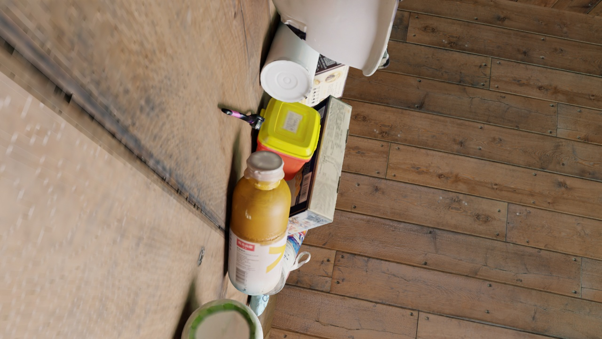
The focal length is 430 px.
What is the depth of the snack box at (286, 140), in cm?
57.4
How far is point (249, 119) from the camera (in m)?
0.43
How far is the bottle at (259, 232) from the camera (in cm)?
49.5
